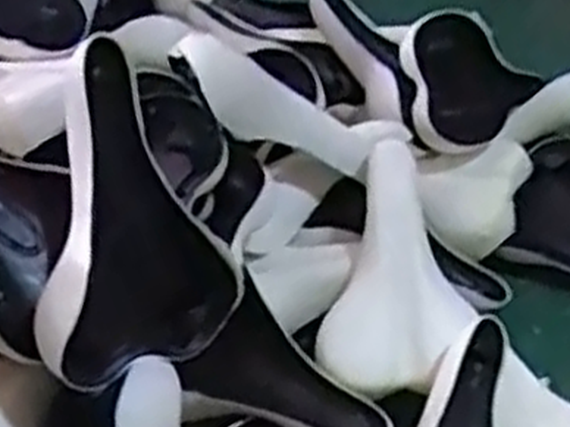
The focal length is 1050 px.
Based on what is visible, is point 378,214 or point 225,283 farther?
point 378,214

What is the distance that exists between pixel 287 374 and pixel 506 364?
19.7 cm

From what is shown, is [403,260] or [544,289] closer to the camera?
[403,260]

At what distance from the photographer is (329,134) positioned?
1.061 metres

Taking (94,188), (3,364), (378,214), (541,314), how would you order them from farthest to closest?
(541,314), (378,214), (3,364), (94,188)

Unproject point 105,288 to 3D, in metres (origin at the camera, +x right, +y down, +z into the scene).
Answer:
(-0.135, 0.056, 0.794)

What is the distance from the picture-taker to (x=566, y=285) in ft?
3.660

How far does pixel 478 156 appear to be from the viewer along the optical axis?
115.2cm

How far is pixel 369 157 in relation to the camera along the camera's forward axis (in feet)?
3.453

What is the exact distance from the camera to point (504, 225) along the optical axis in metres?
1.128

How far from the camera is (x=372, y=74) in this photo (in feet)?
4.036

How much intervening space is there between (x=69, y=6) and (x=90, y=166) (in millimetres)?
321

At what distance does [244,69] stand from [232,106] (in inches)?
1.51

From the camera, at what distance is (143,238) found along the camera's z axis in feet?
2.659

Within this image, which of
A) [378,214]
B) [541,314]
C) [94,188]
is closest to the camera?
[94,188]

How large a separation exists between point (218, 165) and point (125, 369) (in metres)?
0.213

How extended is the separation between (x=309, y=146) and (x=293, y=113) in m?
0.038

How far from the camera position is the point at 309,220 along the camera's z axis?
3.533ft

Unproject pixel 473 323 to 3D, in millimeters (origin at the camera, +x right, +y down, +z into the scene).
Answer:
(164, 96, 900)

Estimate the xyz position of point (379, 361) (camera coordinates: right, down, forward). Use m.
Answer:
(0.085, 0.133, 0.934)

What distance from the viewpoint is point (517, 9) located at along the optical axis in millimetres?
1701

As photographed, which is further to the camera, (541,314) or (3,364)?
(541,314)

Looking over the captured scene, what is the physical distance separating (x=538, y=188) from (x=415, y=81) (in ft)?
0.596
